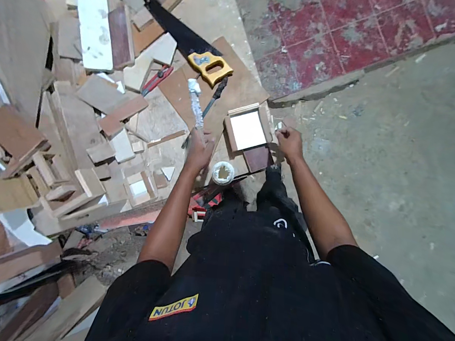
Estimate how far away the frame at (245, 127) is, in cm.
72.5
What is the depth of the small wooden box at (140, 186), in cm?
74.2
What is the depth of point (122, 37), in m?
0.72
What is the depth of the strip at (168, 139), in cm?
75.2
